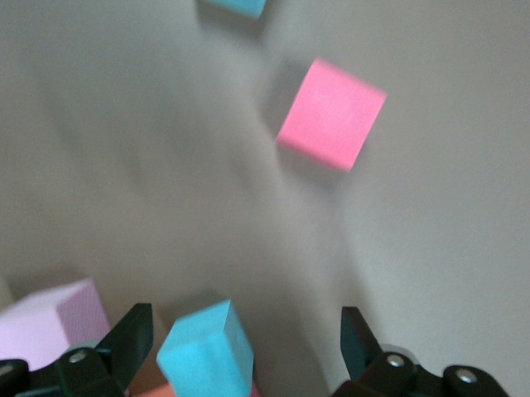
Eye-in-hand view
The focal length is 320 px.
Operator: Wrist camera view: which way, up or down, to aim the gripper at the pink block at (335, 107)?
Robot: up
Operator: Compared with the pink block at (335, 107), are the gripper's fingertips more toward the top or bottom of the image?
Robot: bottom
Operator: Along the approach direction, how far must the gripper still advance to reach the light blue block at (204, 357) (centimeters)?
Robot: 8.3 cm
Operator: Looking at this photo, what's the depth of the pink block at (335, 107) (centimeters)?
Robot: 23.2 cm
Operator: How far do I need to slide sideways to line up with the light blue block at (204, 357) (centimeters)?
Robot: 3.9 cm left
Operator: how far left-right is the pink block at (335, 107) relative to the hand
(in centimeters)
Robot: 6.0 cm right
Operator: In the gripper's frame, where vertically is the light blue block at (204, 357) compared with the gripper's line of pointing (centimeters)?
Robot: 6.9 cm down
